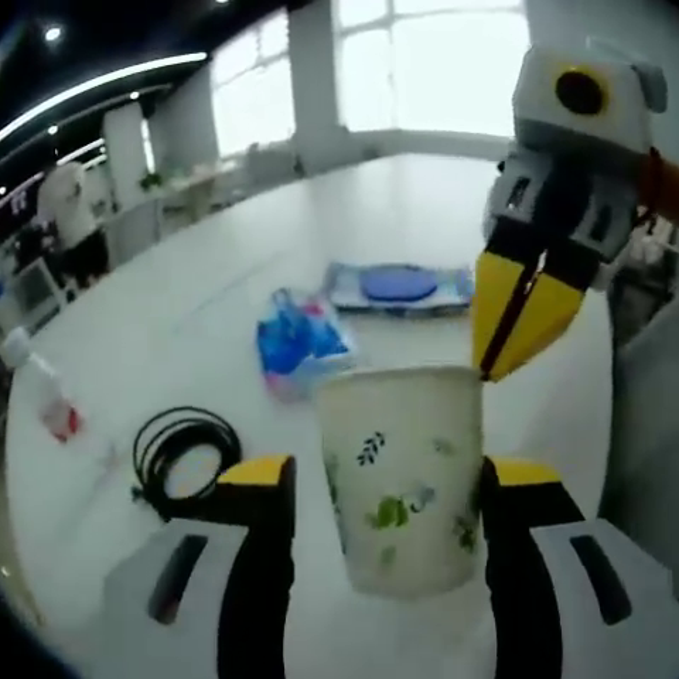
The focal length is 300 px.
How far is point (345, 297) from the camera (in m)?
0.387
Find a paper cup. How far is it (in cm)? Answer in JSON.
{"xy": [403, 439], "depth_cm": 8.5}
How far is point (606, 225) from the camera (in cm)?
10.3
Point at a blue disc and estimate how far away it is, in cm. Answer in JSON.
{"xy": [391, 282], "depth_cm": 40.9}
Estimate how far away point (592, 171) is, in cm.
11.1
